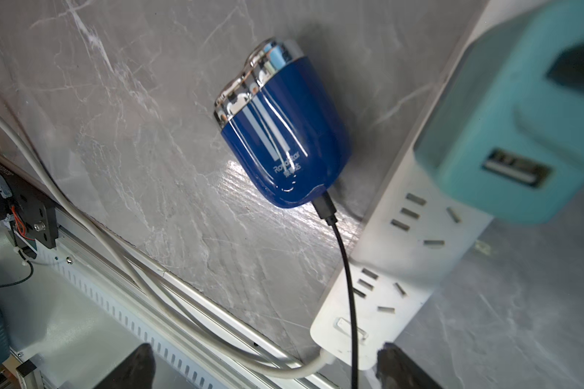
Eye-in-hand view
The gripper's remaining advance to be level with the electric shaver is 55 mm.
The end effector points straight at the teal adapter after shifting 48 mm to the right and 82 mm up.
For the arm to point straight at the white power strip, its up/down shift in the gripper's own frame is 13 mm up.
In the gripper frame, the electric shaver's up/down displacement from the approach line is 68 mm up.
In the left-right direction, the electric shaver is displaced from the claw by 7 mm to the right.
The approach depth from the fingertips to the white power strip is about 35 mm.
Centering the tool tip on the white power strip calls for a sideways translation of 60 mm to the right.
